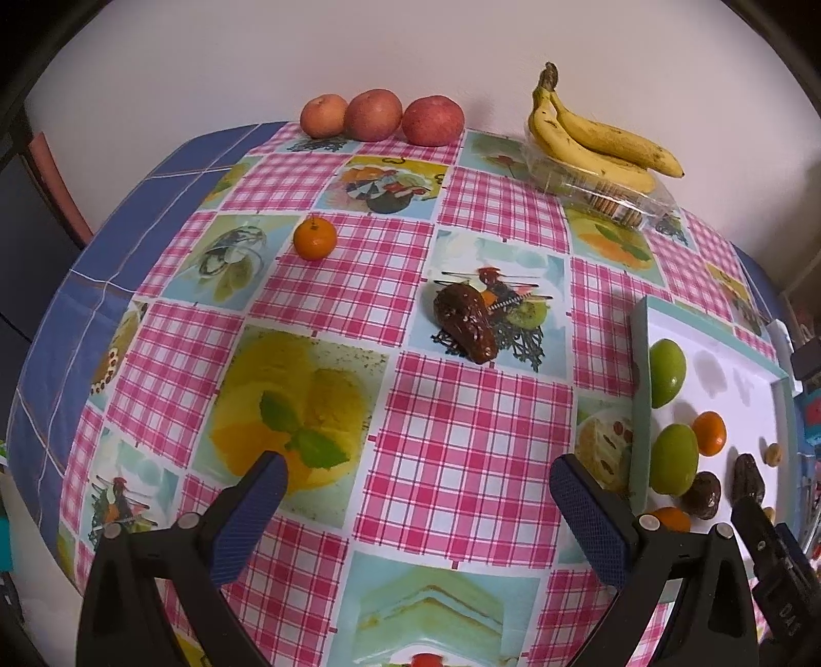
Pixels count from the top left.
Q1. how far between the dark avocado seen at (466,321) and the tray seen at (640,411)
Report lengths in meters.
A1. Roughly 0.138 m.

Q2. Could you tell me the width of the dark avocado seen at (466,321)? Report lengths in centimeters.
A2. About 2.9 cm, judging by the image.

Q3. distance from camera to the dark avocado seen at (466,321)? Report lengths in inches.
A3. About 7.5 in.

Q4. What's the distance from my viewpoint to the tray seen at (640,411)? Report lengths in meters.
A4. Looks like 0.176 m.

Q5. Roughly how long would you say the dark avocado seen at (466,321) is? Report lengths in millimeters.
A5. Roughly 55 mm at its longest.

